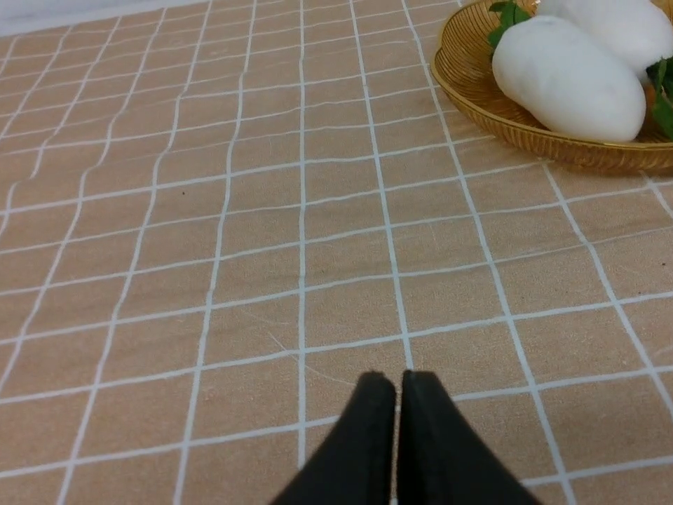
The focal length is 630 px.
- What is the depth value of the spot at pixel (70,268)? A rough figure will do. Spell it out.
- Three hundred seventy-three millimetres
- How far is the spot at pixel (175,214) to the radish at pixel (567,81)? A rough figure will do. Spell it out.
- Two hundred forty-two millimetres
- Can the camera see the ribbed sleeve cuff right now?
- Nope
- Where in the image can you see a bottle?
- Bottle not visible
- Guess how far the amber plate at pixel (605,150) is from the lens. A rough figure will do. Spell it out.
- Three hundred twenty-two millimetres
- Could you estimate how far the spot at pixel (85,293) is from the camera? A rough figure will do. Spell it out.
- Three hundred fifty-three millimetres
